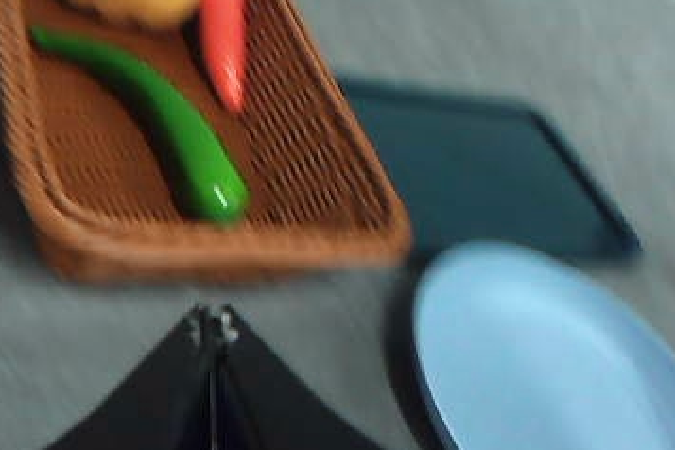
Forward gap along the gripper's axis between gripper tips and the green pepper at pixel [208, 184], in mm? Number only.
264
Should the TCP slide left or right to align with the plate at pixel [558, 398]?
right
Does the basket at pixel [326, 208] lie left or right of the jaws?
right
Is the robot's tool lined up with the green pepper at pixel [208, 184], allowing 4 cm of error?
no
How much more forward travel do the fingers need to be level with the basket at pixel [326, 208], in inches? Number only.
11.6
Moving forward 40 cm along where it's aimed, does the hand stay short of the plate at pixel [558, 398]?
no
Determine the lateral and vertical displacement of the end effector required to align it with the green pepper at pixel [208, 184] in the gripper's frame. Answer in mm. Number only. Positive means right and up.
-2, -81
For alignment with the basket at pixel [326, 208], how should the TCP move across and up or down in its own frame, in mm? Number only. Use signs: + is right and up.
59, -107
